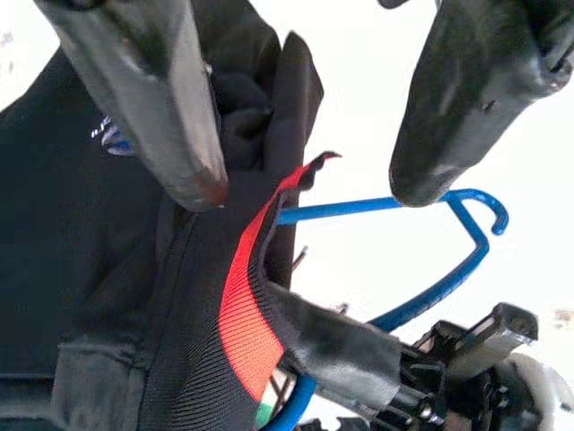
<question>What's the depth of the spot at pixel x=540, y=57 in this frame, in meters? Just the number.</question>
<answer>0.060</answer>
<question>Assess if the spot at pixel x=202, y=210 is at a larger distance from the camera than the spot at pixel x=488, y=364. Write 1 for yes and 0 for no.</question>
<answer>0</answer>
<question>What distance separates the spot at pixel x=487, y=27 from the camera, in meters? Just the number.</question>
<answer>0.061</answer>
<question>I need the actual distance from the spot at pixel x=487, y=27 to the spot at pixel x=199, y=97, not the on-screen one. Measure in meters. Just the number.</question>
<answer>0.052</answer>
<question>So how far away from us is the spot at pixel x=479, y=352 in this picture, in meters? Just the number.</question>
<answer>0.149</answer>
